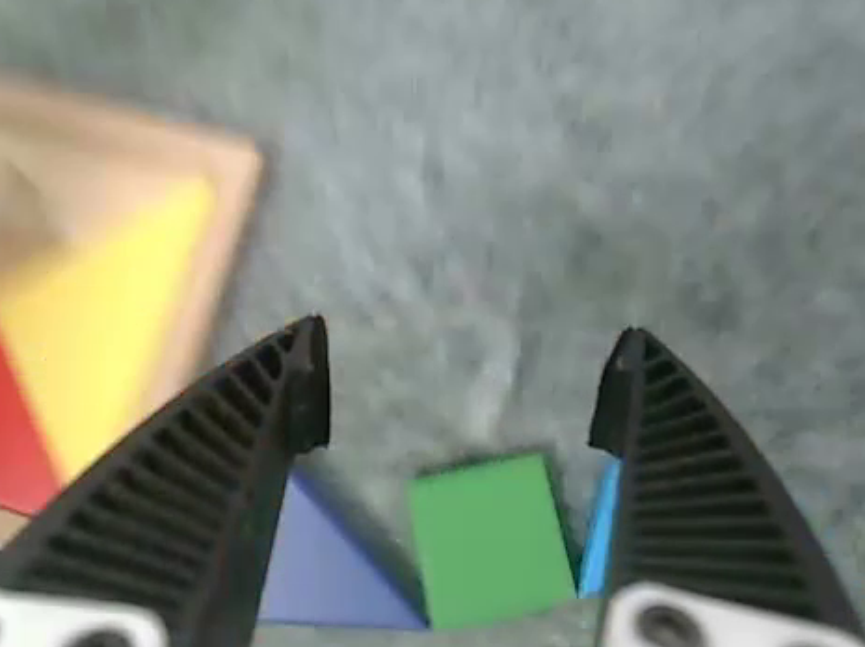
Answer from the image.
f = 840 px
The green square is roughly 1.6 inches across.
